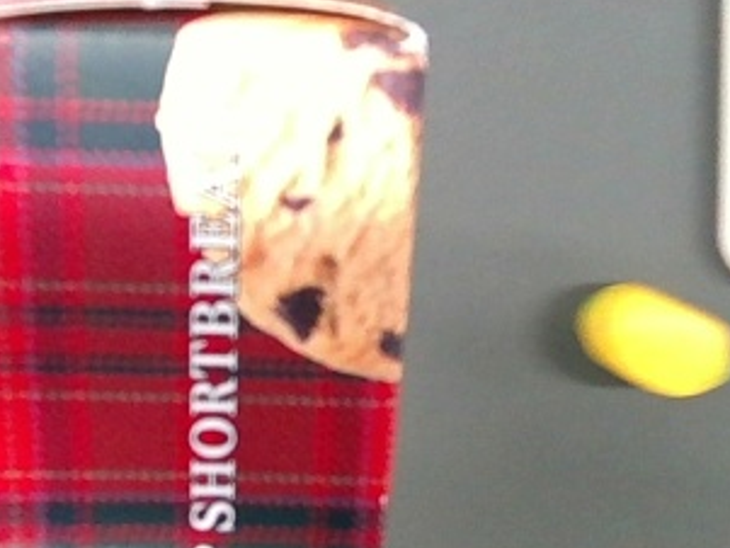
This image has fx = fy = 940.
Calculate the distance from the red cookie box at (195, 471) to the yellow fruit at (656, 338).

Looks like 0.453 m.

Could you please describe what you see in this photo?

A red tartan package with a picture of a chocolate chip biscuit and white lettering fills the left side. A bright yellow, rounded object lies on a plain grey surface to the right. Part of a pale-edged object is just visible at the upper right edge.

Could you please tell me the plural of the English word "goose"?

Geese

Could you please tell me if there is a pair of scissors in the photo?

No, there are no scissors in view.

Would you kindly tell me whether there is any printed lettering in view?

Yes, there is white lettering in view.

Tell me the distance between the spot at pixel (500, 250) and the spot at pixel (525, 481).

It's about 0.139 m.

what depth is the yellow fruit at (656, 338) at

Roughly 0.499 m.

